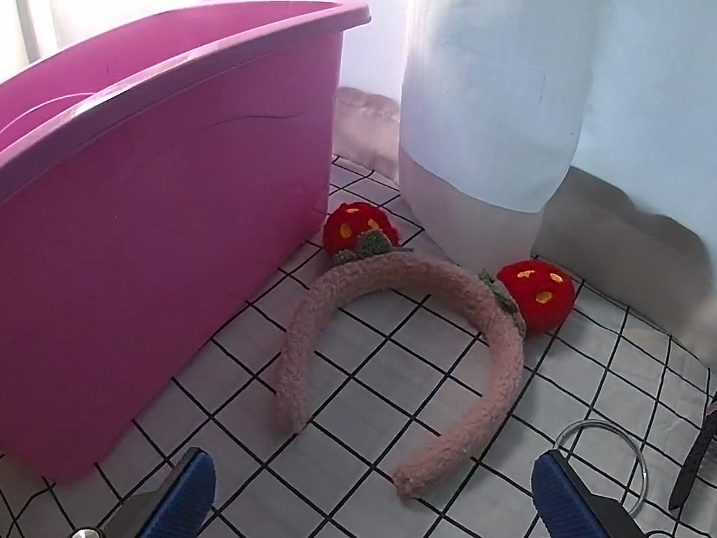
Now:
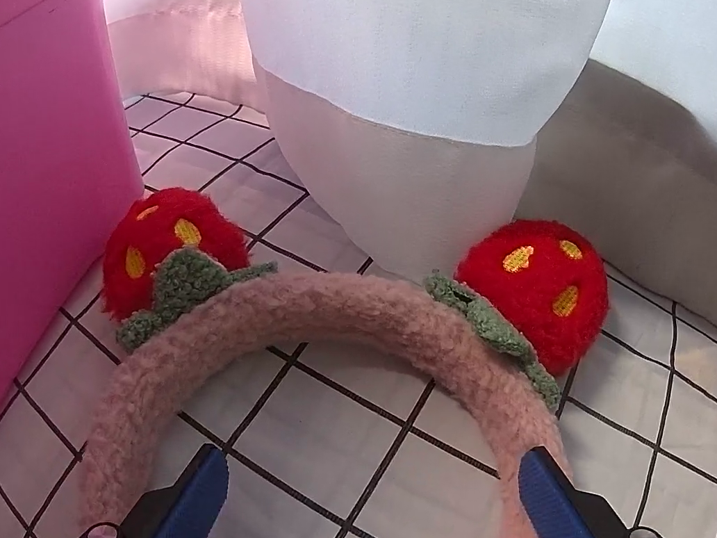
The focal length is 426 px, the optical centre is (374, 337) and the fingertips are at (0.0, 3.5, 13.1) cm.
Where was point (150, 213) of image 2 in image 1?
[354, 211]
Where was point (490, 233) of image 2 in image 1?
[515, 262]
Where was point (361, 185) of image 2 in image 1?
[459, 227]
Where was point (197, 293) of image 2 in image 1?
[376, 250]
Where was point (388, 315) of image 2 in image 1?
[457, 281]
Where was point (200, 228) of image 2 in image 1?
[379, 224]
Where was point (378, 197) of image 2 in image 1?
[466, 233]
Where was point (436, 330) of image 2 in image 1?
[476, 291]
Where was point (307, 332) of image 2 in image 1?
[418, 282]
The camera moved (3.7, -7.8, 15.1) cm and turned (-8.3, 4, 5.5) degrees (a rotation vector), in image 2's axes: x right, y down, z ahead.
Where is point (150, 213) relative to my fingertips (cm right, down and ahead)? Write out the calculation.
Match in image 1: (354, 211)
Lens distortion: too large to triangulate
Estimated depth ≈ 13.6 cm
Right of the camera ≈ -8.2 cm
Down from the camera ≈ -4.6 cm
Offset = (right, down, depth) − fingertips = (-8.2, -4.6, 13.6) − (0.0, 3.5, 13.1) = (-8.2, -8.1, 0.5) cm
Between the fingers? no
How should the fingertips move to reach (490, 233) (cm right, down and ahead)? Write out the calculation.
Match in image 1: (515, 262)
Lens distortion: too large to triangulate
Estimated depth ≈ 15.3 cm
Right of the camera ≈ 4.3 cm
Down from the camera ≈ -3.9 cm
Offset = (right, down, depth) − fingertips = (4.3, -3.9, 15.3) − (0.0, 3.5, 13.1) = (4.3, -7.4, 2.2) cm
Between the fingers? no
